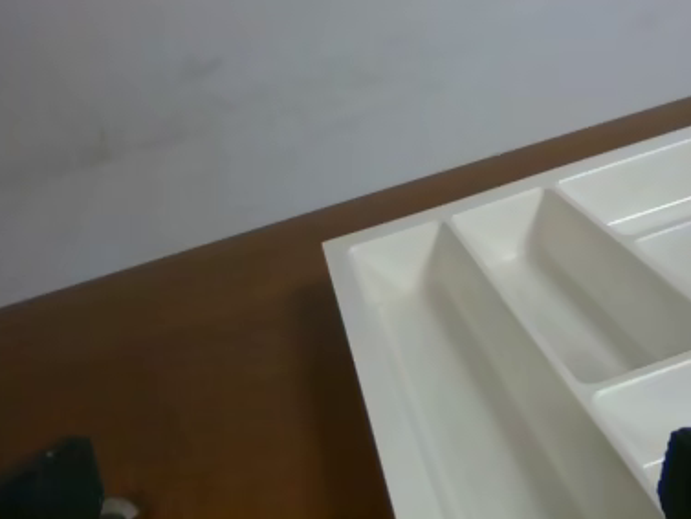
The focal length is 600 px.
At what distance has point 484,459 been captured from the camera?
0.302 metres

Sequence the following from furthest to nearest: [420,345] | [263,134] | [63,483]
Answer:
1. [263,134]
2. [420,345]
3. [63,483]

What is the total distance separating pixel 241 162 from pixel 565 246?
0.326 metres

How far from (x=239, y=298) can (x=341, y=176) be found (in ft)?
0.581

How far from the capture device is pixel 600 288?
1.214 ft

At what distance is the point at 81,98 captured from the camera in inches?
21.47

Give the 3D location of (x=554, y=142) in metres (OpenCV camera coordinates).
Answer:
(0.223, -0.125, 0.620)

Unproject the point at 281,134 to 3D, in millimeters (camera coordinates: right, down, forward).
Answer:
(-62, -122, 585)

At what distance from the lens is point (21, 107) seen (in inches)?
21.33

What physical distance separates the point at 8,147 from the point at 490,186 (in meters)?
0.446

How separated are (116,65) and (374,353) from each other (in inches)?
15.04

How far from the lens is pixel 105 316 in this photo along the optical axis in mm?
548

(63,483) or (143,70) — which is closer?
(63,483)

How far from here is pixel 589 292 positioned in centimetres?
38.4

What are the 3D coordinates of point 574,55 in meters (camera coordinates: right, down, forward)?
(0.236, -0.209, 0.593)

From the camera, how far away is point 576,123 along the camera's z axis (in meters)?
0.625

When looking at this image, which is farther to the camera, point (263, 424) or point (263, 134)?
point (263, 134)

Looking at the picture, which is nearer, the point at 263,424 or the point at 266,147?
the point at 263,424

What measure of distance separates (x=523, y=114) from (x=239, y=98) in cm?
28.9

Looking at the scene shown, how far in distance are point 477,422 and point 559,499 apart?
64 mm

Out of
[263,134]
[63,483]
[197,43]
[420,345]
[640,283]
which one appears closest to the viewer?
[63,483]

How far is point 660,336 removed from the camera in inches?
12.38

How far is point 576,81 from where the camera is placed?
0.605 metres
